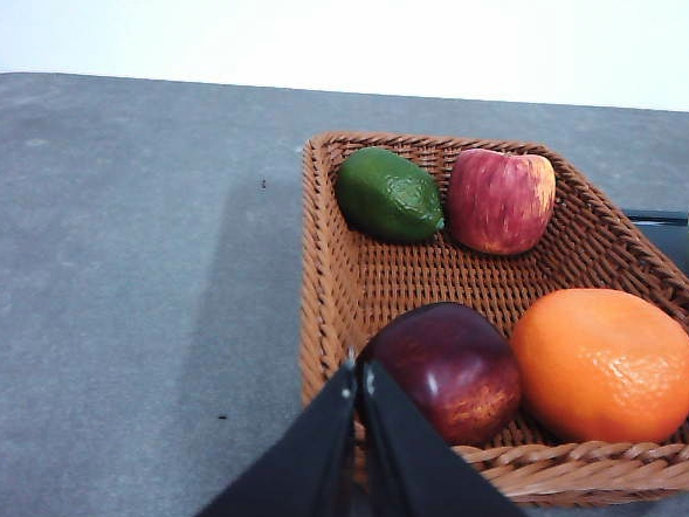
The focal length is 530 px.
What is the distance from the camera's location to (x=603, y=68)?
705mm

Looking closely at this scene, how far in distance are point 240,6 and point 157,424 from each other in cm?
53.8

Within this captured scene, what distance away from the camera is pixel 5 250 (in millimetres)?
357

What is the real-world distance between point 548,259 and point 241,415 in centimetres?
22.7

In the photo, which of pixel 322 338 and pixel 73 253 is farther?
pixel 73 253

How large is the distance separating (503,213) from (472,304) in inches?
2.44

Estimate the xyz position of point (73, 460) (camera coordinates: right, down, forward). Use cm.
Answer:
(-11.6, 8.7, 23.5)

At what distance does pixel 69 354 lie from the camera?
0.938 ft

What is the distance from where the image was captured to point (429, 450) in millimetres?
86

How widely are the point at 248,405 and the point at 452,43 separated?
56.9cm

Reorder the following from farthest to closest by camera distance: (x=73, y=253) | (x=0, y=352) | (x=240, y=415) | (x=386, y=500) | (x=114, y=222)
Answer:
(x=114, y=222) → (x=73, y=253) → (x=0, y=352) → (x=240, y=415) → (x=386, y=500)

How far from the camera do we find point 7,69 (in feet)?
2.177

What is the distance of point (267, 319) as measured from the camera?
0.318 m

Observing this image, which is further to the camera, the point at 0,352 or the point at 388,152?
the point at 388,152

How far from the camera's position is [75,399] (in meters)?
0.262

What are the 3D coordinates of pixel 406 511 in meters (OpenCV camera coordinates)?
(0.008, 0.034, 0.072)

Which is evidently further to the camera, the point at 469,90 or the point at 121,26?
the point at 469,90

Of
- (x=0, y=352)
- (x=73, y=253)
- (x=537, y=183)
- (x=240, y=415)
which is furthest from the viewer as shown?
(x=73, y=253)

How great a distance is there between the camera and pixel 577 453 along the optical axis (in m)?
0.172

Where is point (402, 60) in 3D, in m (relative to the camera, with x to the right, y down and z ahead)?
(0.076, -0.257, 0.684)

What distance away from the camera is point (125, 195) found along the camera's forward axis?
0.430 meters

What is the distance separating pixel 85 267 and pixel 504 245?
0.271 metres

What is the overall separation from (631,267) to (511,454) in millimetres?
175
